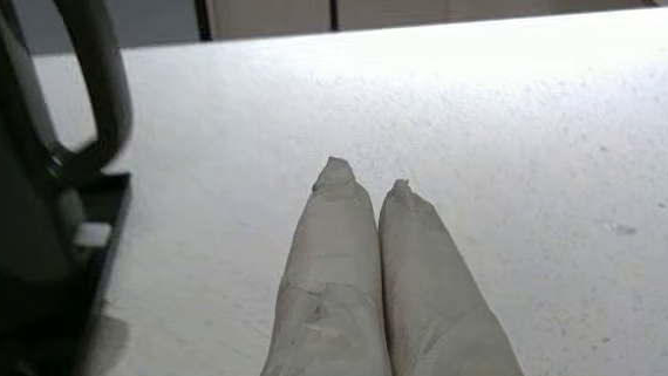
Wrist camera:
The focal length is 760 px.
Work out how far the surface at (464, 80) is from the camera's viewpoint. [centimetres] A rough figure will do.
The camera is 72 centimetres from the surface at (464, 80).
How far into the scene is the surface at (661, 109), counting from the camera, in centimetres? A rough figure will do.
Maybe 67 centimetres.
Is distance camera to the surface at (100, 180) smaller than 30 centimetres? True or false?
false
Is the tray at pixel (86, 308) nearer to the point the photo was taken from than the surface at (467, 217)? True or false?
true
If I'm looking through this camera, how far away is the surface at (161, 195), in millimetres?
Approximately 576 millimetres.
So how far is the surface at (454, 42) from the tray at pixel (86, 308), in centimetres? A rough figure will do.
Best guess: 47 centimetres.
